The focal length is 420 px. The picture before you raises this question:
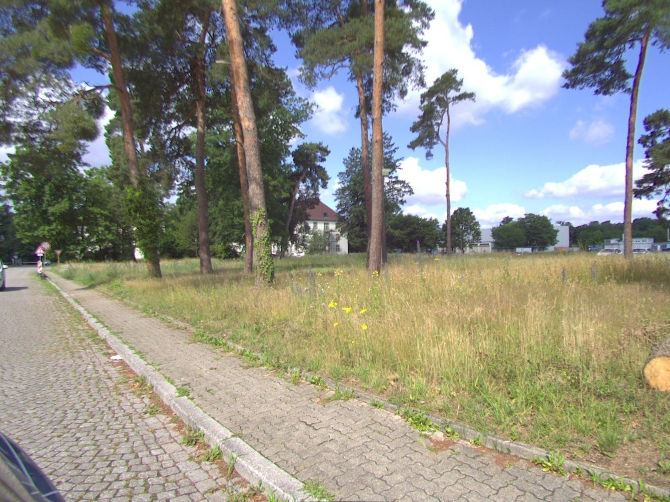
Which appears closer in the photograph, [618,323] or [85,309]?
[618,323]

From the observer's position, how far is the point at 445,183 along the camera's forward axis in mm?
48724

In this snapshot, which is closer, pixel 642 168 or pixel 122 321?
pixel 122 321

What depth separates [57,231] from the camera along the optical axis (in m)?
57.8

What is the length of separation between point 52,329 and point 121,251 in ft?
217

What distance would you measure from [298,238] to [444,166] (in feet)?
85.7

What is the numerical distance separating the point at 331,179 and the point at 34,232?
4246 cm

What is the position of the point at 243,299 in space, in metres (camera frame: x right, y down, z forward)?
(-2.22, 1.15, 10.26)

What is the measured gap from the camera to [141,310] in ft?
37.9

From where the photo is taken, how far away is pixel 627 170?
26.6 m

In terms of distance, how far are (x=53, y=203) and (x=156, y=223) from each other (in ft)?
160

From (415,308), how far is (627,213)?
2718cm

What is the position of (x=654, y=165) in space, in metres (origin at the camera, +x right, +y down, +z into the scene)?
(24.81, -6.42, 31.64)

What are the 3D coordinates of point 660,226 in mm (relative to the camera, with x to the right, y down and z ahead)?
(27832, -2044, 34811)

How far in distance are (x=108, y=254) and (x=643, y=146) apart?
71200mm

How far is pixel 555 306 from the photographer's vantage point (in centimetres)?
582

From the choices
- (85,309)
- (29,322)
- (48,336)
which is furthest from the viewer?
(85,309)

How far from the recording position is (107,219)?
2647 inches

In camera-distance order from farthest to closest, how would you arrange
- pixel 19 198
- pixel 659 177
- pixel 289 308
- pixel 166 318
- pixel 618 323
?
pixel 19 198
pixel 659 177
pixel 166 318
pixel 289 308
pixel 618 323

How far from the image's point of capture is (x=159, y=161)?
88.5 ft

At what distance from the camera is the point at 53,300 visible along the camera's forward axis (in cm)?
1679

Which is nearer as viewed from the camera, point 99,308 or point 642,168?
point 99,308

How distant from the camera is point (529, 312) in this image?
553cm
